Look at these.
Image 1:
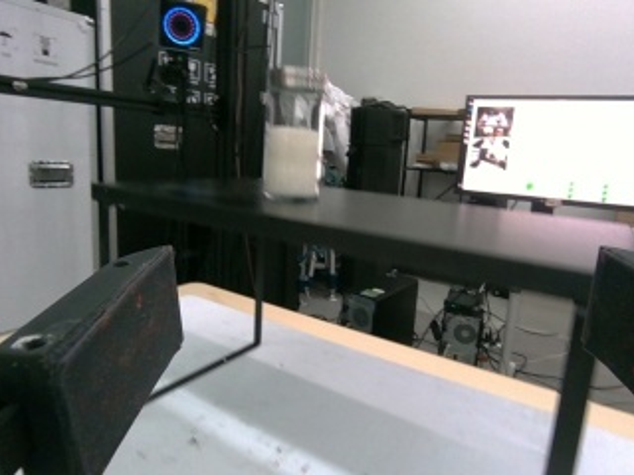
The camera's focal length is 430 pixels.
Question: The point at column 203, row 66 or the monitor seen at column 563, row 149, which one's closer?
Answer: The monitor seen at column 563, row 149 is nearer the lens.

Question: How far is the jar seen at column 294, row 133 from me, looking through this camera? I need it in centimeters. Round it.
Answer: I'd say 33 cm.

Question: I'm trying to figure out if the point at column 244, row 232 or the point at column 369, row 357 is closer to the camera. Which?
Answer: the point at column 244, row 232

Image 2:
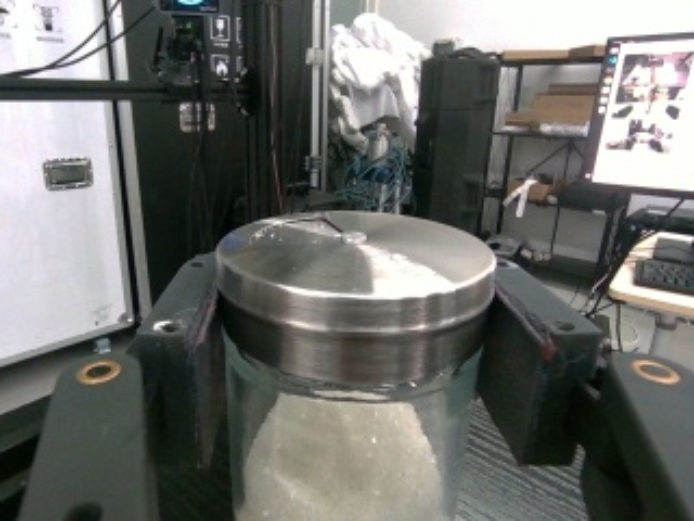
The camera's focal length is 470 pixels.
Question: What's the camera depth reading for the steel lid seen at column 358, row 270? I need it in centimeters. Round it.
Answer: Close to 8 cm.

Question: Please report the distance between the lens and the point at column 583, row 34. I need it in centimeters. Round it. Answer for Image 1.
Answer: The point at column 583, row 34 sits about 254 cm away.

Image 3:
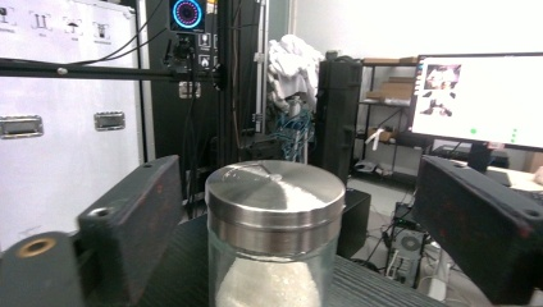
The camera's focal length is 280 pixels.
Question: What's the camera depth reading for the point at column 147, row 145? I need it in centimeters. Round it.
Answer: It's 174 cm away.

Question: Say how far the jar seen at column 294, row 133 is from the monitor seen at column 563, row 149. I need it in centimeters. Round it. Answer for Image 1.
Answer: About 135 cm, straight-line.

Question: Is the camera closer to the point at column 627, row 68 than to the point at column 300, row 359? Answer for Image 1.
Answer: no

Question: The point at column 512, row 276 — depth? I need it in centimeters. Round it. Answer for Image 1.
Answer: Around 19 cm.

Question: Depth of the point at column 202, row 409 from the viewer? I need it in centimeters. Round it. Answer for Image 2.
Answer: 7 cm from the camera.

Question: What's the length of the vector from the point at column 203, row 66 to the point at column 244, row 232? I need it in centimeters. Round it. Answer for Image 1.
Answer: Close to 210 cm.

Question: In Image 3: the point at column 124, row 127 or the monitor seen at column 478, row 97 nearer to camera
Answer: The monitor seen at column 478, row 97, it seems.

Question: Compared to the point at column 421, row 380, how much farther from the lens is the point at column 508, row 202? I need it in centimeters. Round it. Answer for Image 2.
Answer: The point at column 508, row 202 is 265 cm farther back.

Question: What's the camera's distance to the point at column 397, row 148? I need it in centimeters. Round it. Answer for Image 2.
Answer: It's roughly 230 cm from the lens.

